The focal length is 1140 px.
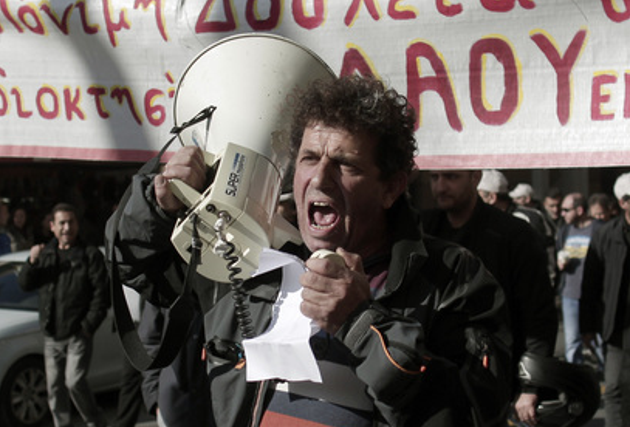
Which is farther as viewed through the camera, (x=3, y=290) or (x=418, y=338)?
(x=3, y=290)

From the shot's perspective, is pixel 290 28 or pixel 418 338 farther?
pixel 290 28

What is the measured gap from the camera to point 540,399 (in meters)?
2.67

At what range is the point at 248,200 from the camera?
236 centimetres

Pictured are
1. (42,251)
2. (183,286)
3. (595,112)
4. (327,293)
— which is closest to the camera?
(327,293)

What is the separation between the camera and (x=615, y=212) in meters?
11.0

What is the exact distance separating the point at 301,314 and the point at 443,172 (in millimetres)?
2781

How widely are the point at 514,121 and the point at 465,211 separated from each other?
171 centimetres

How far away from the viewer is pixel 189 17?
3642mm

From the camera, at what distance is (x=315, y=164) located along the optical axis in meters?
2.38

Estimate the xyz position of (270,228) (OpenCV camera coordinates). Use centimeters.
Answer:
(-9, 3, 241)

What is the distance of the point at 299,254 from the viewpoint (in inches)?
102

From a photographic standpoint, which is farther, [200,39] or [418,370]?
[200,39]

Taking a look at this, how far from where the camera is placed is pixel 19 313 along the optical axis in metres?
9.85

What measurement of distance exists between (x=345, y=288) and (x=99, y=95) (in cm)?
190

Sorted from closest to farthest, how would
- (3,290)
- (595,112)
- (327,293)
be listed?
(327,293) < (595,112) < (3,290)

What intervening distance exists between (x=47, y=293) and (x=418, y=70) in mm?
5753

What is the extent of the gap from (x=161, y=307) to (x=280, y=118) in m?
0.55

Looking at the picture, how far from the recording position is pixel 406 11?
3.45 metres

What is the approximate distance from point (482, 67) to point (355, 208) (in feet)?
3.90

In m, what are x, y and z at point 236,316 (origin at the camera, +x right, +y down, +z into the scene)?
(-0.17, 0.22, 2.47)

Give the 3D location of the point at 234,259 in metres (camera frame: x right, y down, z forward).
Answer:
(-0.16, 0.09, 2.33)

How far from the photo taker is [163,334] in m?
2.64
